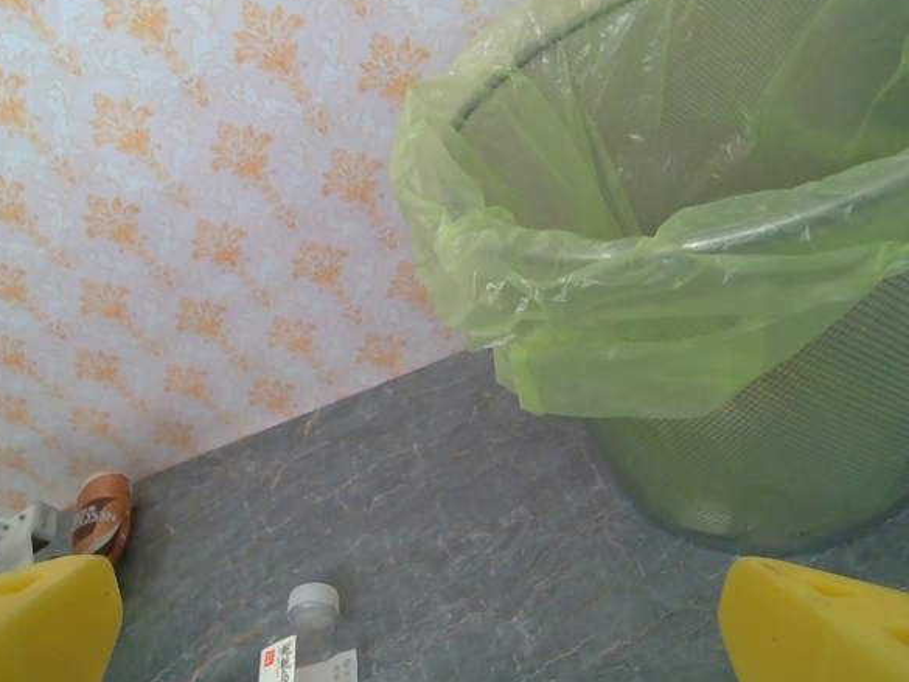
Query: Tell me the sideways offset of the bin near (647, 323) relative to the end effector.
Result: 86 mm to the right
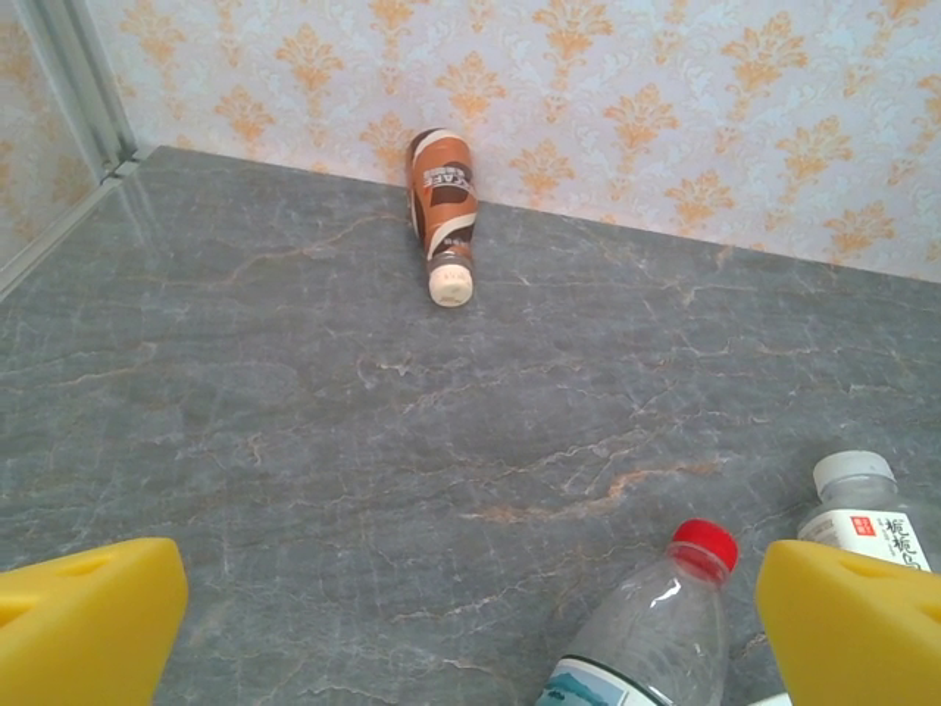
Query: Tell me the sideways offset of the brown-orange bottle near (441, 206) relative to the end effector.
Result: 24 mm to the left
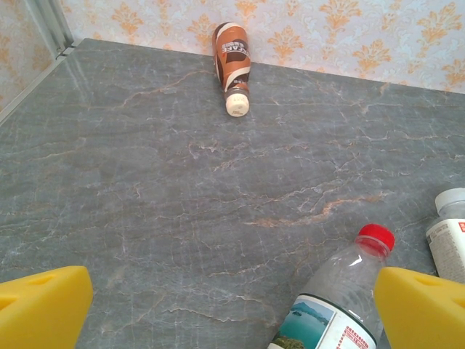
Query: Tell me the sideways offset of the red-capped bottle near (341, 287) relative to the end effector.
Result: 88 mm to the right
